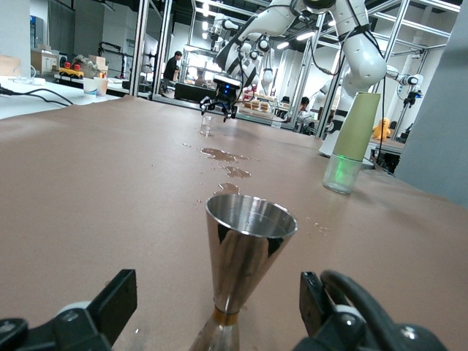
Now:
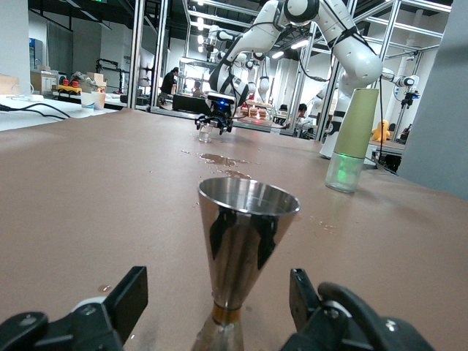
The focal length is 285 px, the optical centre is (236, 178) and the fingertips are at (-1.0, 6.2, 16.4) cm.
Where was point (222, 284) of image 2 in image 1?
[223, 291]
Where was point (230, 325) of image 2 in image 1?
[229, 326]
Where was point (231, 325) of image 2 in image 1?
[229, 326]
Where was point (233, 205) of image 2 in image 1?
[236, 222]
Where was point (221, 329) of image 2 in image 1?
[220, 330]
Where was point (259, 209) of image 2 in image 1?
[260, 225]
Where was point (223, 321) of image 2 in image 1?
[222, 323]
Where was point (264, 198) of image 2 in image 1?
[265, 214]
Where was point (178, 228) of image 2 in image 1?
[179, 226]
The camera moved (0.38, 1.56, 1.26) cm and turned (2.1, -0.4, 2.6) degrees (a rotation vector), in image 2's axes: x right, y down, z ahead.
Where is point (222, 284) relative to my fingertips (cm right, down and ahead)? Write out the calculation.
In image 1: (223, 291)
Lens distortion: small
Corrected for the turn = (223, 291) rotated by (-2.1, 0.4, -2.6) degrees = (230, 304)
Shift in y = 304 - 284 = 20 px
Pixels from centre = 304 - 178 = 126 px
Depth = (focal length * move down - pixels from centre * move ahead) / shift = (285 * 1.56 - 126 * 1.26) / 20 = (444.6 - 158.76) / 20 = 285.84 / 20 = 14.3 cm
Right of the camera = (x - centre x) * depth / focal length = (222 - 236) * 14.3 / 285 = -0.7 cm
Down from the camera = (y - centre y) * depth / focal length = (284 - 178) * 14.3 / 285 = 5.3 cm
From the fingertips = (right, down, depth) - fingertips = (-0.7, 5.3, 14.3) - (-1.0, 6.2, 16.4) = (0.3, -0.9, -2.1) cm
Would closing now pinch that exact spot? maybe
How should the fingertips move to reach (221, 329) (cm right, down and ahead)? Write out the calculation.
In image 1: (220, 330)
Lens distortion: small
Corrected for the turn = (220, 330) rotated by (-2.1, 0.4, -2.6) degrees = (229, 344)
Shift in y = 344 - 329 = 15 px
Pixels from centre = 344 - 178 = 166 px
Depth = (focal length * move down - pixels from centre * move ahead) / shift = (285 * 1.56 - 166 * 1.26) / 15 = (444.6 - 209.16) / 15 = 235.44 / 15 = 15.7 cm
Right of the camera = (x - centre x) * depth / focal length = (221 - 236) * 15.7 / 285 = -0.8 cm
Down from the camera = (y - centre y) * depth / focal length = (329 - 178) * 15.7 / 285 = 8.3 cm
From the fingertips = (right, down, depth) - fingertips = (-0.8, 8.3, 15.7) - (-1.0, 6.2, 16.4) = (0.2, 2.1, -0.7) cm
Would closing now pinch that exact spot? no
